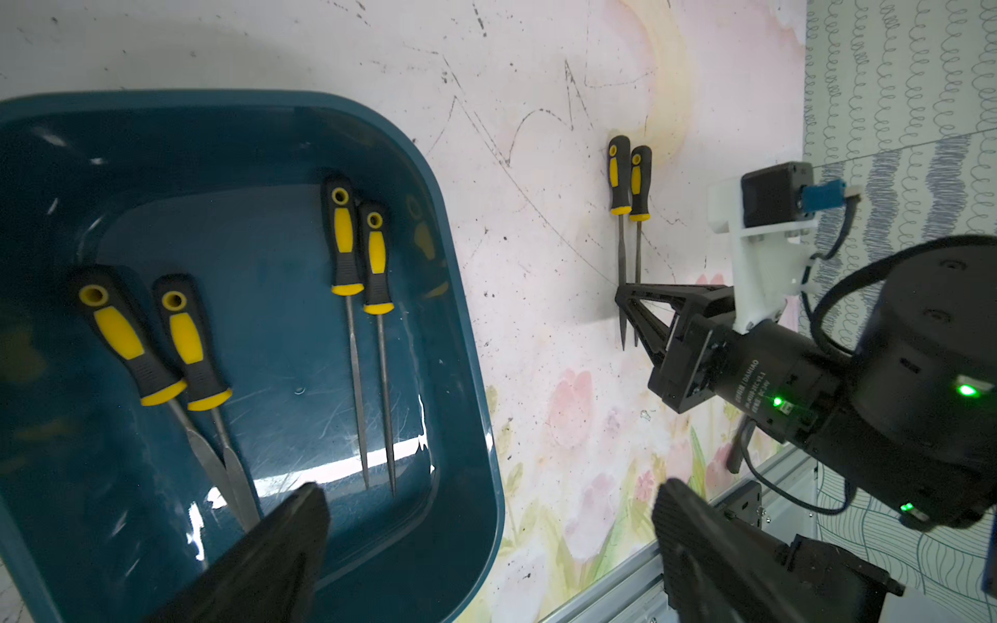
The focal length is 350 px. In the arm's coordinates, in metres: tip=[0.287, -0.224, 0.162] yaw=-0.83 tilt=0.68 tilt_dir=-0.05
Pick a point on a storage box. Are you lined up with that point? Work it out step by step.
Storage box: at (243, 135)
Spot straight below the gripper: (377, 387)
Gap right in the image ≈ -0.063 m
Gap up in the image ≈ 0.116 m
Image right, in the arm's axes = (cos(yaw), sin(yaw)) = (cos(-0.83), sin(-0.83)) = (0.675, -0.738)
Image up, in the arm's axes = (-sin(yaw), cos(yaw)) = (0.738, 0.675)
Move = gap right * image right + gap up * image up = -0.063 * (0.675, -0.738) + 0.116 * (0.738, 0.675) = (0.043, 0.125) m
New position = tip + move = (0.287, -0.224) + (0.043, 0.125) = (0.330, -0.099) m
Length of the move = sqrt(0.043^2 + 0.125^2) = 0.132 m
Lined up (within 0.02 m)? 0.132 >= 0.02, so no
